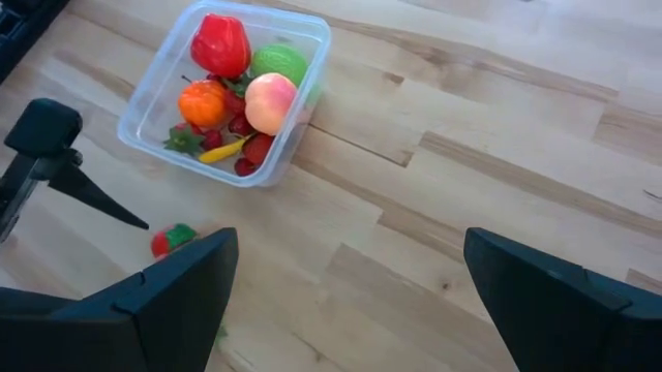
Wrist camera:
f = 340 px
distance from camera to the orange ball near (x=203, y=103): 33 cm.
camera range to the green ball near (x=281, y=62): 32 cm.
depth to the peach ball near (x=270, y=101): 29 cm.
point (x=510, y=172) observed depth: 29 cm.
